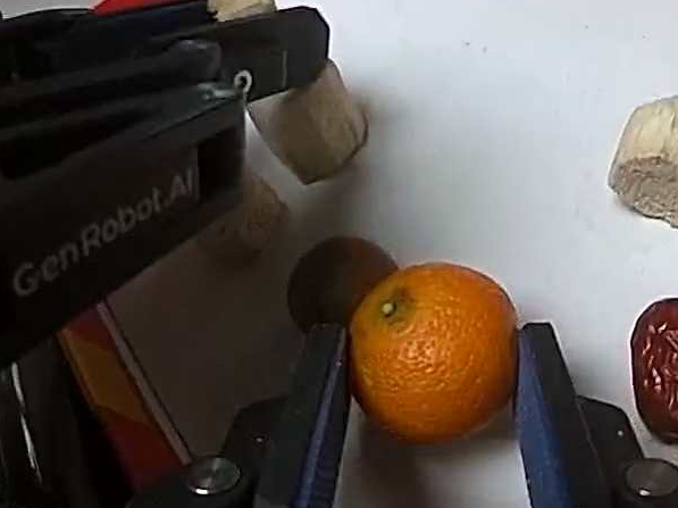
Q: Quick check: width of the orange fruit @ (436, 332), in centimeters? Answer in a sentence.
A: The orange fruit @ (436, 332) has a width of 2.8 centimeters.
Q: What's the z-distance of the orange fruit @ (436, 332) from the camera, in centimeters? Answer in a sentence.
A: The depth of the orange fruit @ (436, 332) is 11.0 centimeters.
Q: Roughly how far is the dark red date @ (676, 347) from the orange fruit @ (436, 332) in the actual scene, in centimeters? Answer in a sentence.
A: Going straight from the dark red date @ (676, 347) to the orange fruit @ (436, 332) covers 4.5 centimeters.
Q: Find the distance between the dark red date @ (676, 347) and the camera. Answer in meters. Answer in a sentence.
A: In camera coordinates, the dark red date @ (676, 347) has a depth of 0.119 meters.
